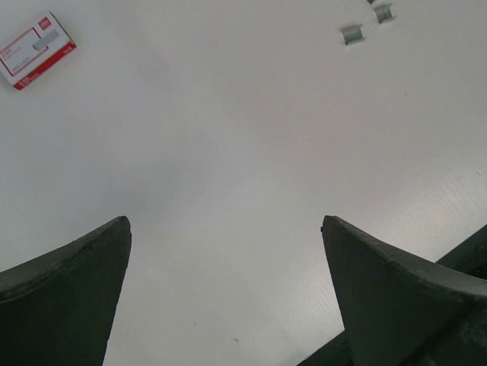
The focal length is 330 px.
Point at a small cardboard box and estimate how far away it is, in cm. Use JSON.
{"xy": [41, 45], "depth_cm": 29.6}
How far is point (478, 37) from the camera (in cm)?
29.2
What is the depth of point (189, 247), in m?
0.300
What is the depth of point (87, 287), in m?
0.104
